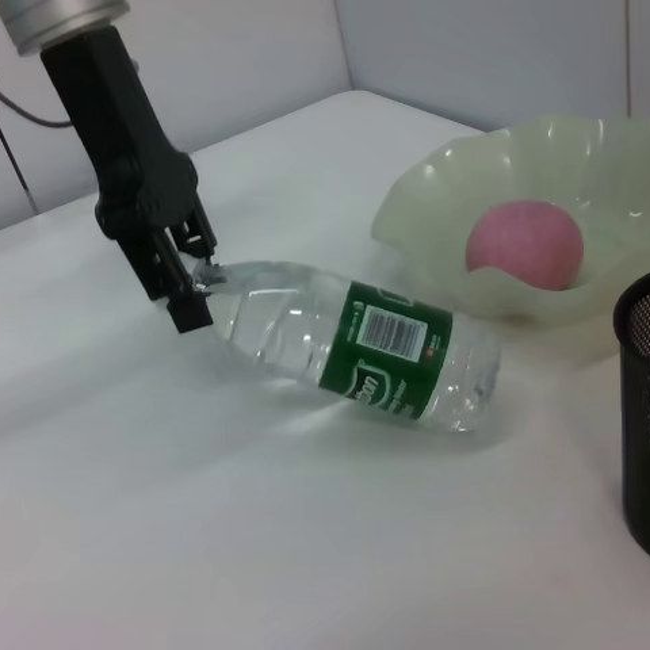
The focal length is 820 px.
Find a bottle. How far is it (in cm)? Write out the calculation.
Pixel: (420, 362)
Edge pixels: (209, 295), (493, 386)
Span in the image = sqrt((493 - 209)**2 + (386 - 295)**2) = 298 px
Actual span ~ 15.2 cm
Distance = focal length * actual span / span in the image = 820 * 15.2 / 298 = 41.8 cm
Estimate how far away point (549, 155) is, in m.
0.58
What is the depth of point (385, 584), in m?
0.37
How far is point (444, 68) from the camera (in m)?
0.76
